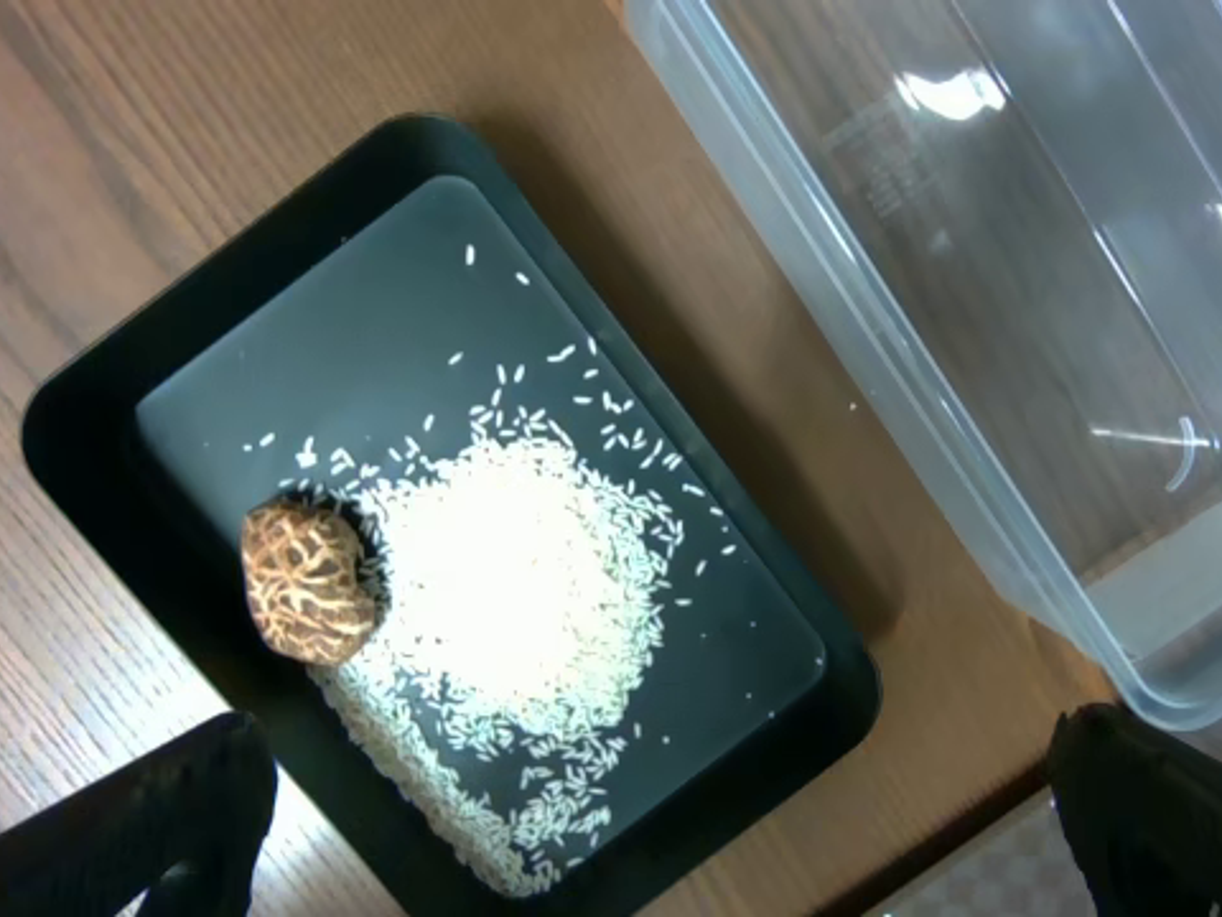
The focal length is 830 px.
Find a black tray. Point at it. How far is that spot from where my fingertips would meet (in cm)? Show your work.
Where the fingertips would meet: at (657, 752), depth ≈ 9.5 cm
Black tray: at (294, 347), depth ≈ 31.2 cm
Forward = object depth - fingertip depth = 31.2 - 9.5 = 21.7 cm
Right of the fingertips ≈ -14.0 cm
Down from the fingertips ≈ -7.6 cm
Total distance = sqrt(forward^2 + right^2 + down^2) = sqrt(21.7^2 + (-14.0)^2 + (-7.6)^2) = 26.9 cm
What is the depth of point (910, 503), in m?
0.336
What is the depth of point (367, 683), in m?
0.324
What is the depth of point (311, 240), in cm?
30.3
